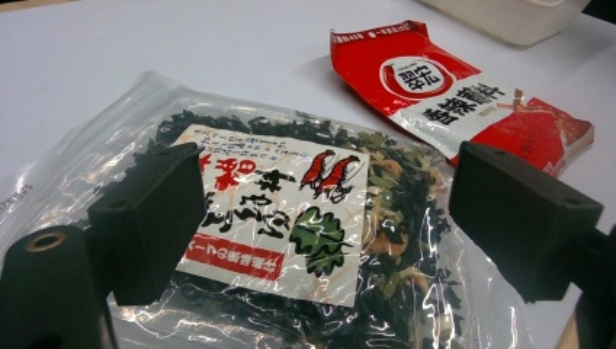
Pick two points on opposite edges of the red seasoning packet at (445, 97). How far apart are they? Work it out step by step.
True size: about 21.2 cm
Edge pixels: (338, 33), (561, 166)
Size in the image = sqrt((561 - 338)^2 + (166 - 33)^2) = 260 px
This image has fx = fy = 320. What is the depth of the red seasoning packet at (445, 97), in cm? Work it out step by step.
Distance = focal length * true size / size in the image = 320 * 21.2 / 260 = 26.1 cm
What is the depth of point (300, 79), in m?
0.289
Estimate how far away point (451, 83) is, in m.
0.299
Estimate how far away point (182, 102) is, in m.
0.241
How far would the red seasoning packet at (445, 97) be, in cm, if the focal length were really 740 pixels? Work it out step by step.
Distance = focal length * true size / size in the image = 740 * 21.2 / 260 = 60.3 cm
